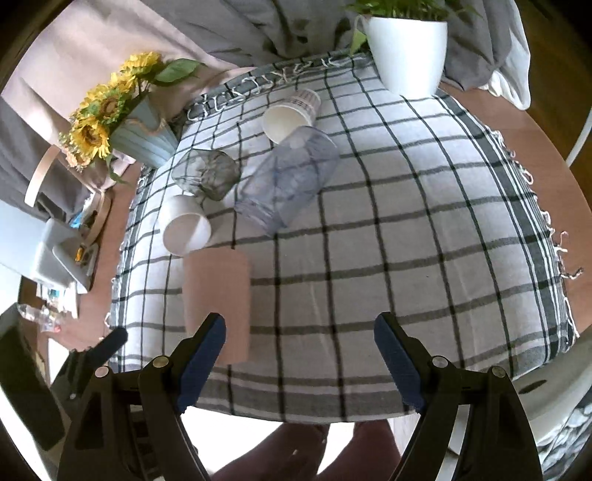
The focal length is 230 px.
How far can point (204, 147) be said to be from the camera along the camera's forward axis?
0.393 meters

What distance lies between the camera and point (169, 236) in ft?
0.829

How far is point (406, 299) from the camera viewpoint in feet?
0.632

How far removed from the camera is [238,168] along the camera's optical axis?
1.011ft

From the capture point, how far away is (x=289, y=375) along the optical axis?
0.200m

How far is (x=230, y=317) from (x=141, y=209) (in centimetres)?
37.0

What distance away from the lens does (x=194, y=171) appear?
27.8 centimetres

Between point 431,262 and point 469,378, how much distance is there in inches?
6.14

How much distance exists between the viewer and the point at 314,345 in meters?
0.204

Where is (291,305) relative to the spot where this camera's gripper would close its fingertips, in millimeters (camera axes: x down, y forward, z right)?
(15, 97, -10)

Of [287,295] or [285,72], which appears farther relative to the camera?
[285,72]

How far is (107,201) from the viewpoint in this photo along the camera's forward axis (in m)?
0.487

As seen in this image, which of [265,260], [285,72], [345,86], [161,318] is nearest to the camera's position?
[265,260]

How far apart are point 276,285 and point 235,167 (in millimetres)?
183

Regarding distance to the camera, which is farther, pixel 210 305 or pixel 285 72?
pixel 285 72

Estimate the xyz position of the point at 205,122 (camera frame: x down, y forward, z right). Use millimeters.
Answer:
(-314, 443, -224)

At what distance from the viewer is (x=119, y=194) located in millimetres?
500

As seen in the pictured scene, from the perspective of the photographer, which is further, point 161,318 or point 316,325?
point 161,318

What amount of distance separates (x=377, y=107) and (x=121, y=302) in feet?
1.830

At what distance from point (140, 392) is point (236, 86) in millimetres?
564

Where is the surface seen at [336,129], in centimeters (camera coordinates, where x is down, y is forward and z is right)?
(-18.5, 29.9, 5.5)

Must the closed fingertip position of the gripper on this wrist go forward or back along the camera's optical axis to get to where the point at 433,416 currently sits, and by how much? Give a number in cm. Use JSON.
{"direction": "back", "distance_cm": 8.4}

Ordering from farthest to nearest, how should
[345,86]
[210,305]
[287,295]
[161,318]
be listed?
[345,86]
[161,318]
[287,295]
[210,305]

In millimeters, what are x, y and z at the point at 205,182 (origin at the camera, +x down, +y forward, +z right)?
(-95, 271, -124)

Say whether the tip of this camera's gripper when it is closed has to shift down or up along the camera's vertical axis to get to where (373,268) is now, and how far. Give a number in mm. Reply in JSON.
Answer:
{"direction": "up", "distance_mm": 22}

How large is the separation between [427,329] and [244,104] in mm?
518

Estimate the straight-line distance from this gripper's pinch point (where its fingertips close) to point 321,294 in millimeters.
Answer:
94
